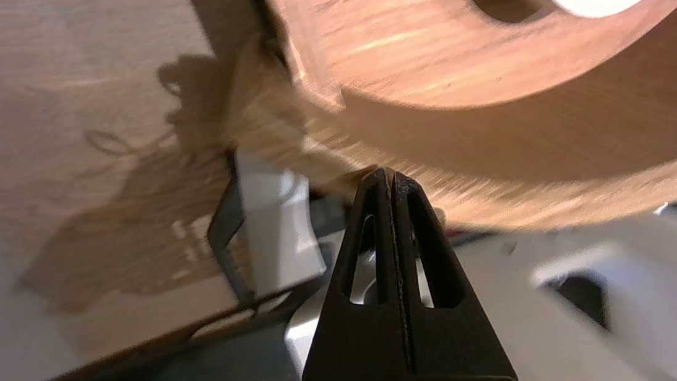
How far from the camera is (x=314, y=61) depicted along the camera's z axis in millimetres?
155

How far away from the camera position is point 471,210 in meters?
0.153

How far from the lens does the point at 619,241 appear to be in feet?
0.742

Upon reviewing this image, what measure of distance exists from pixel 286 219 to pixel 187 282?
1.352ft

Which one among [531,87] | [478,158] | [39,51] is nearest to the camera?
[478,158]

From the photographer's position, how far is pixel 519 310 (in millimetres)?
197

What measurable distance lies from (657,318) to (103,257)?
0.845 m

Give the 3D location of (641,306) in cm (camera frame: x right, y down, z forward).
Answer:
(18.2, 7.0, 23.0)

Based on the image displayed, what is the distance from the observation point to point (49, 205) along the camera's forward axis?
2.384 ft

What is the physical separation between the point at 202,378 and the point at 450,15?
0.273 m

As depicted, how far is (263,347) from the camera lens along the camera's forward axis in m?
0.268

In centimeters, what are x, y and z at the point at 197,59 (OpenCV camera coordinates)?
(-22.8, -21.2, 66.5)

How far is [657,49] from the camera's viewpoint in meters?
0.219

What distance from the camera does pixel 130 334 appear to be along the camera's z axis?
0.860m

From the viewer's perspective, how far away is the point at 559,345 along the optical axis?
174 mm

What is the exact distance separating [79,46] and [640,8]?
0.710 m

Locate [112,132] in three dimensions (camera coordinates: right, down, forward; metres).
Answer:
(-0.379, -0.097, 0.691)

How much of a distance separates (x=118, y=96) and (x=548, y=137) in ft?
2.211

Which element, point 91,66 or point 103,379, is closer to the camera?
point 103,379

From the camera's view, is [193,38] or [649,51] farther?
[193,38]

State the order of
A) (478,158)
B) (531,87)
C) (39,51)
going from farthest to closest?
(39,51)
(531,87)
(478,158)

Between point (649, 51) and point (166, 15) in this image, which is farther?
point (166, 15)

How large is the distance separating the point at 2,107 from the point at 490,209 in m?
0.784
